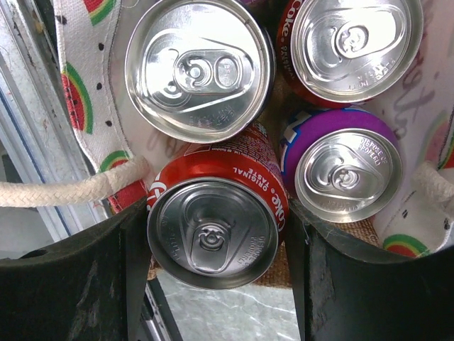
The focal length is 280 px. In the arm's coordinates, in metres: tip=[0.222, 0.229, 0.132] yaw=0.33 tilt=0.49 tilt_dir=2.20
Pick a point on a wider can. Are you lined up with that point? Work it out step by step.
Wider can: at (218, 204)
Where the gripper would land: (226, 200)
Error right in the image ≈ 0.004 m
Error up in the image ≈ 0.021 m
Image right, in the arm's axes = (cos(yaw), sin(yaw)) = (cos(0.33), sin(0.33)) = (0.946, 0.324)
Image up, in the arm's axes = (-sin(yaw), cos(yaw)) = (-0.324, 0.946)
Move = error right × image right + error up × image up = 0.004 × (0.946, 0.324) + 0.021 × (-0.324, 0.946) = (-0.003, 0.021) m
Goal = tip + move = (0.222, 0.229) + (-0.003, 0.021) = (0.219, 0.250) m
Length of the move = √((-0.003)² + 0.021²) = 0.021 m
Lined up (within 0.02 m)? 0.021 ≥ 0.02, so no
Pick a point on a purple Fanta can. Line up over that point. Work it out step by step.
Purple Fanta can: at (341, 163)
Where the gripper would land: (226, 200)
Error right in the image ≈ 0.057 m
Error up in the image ≈ 0.022 m
Image right, in the arm's axes = (cos(yaw), sin(yaw)) = (cos(0.33), sin(0.33)) = (0.946, 0.324)
Image up, in the arm's axes = (-sin(yaw), cos(yaw)) = (-0.324, 0.946)
Move = error right × image right + error up × image up = 0.057 × (0.946, 0.324) + 0.022 × (-0.324, 0.946) = (0.047, 0.039) m
Goal = tip + move = (0.222, 0.229) + (0.047, 0.039) = (0.269, 0.268) m
Length of the move = √(0.047² + 0.039²) = 0.061 m
Lined up before the move (within 0.02 m)? 0.061 ≥ 0.02, so no
